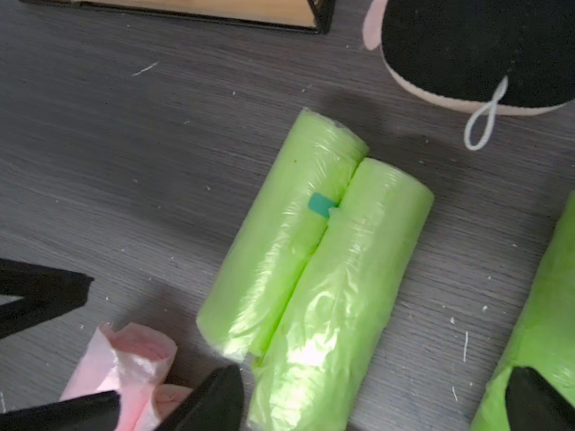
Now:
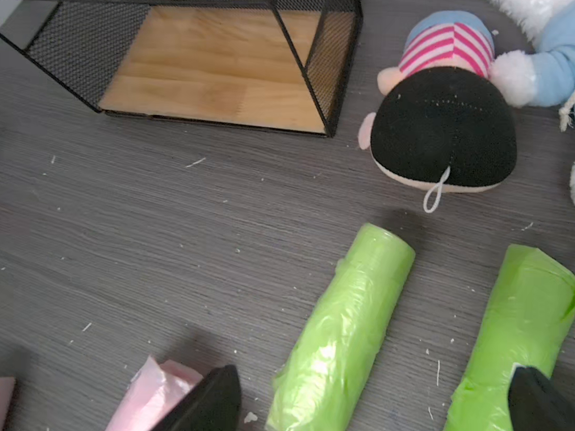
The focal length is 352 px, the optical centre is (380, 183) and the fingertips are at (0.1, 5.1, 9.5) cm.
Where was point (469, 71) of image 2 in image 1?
out of view
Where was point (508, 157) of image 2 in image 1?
out of view
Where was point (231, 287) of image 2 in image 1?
[202, 234]
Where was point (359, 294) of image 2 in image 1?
[364, 261]
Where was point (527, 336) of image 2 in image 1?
out of view
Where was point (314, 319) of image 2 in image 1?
[306, 294]
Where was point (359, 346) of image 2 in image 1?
[367, 326]
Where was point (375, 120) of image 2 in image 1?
[390, 2]
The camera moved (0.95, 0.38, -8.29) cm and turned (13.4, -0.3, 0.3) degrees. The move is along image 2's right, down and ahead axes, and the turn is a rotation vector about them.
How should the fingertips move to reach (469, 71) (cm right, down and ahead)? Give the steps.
Match in image 1: out of view, so can't triangulate
Depth ≈ 27.3 cm
Right of the camera ≈ 6.9 cm
Down from the camera ≈ -8.1 cm
Offset = (right, down, depth) − fingertips = (6.9, -8.1, 27.3) − (0.1, 5.1, 9.5) = (6.8, -13.2, 17.8) cm
If I closed now, would that point be between the fingertips? no
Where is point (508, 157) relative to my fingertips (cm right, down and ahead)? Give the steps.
Match in image 1: out of view, so can't triangulate
Depth ≈ 26.6 cm
Right of the camera ≈ 9.7 cm
Down from the camera ≈ -1.8 cm
Offset = (right, down, depth) − fingertips = (9.7, -1.8, 26.6) − (0.1, 5.1, 9.5) = (9.6, -6.9, 17.1) cm
If I closed now, would that point be between the fingertips? no
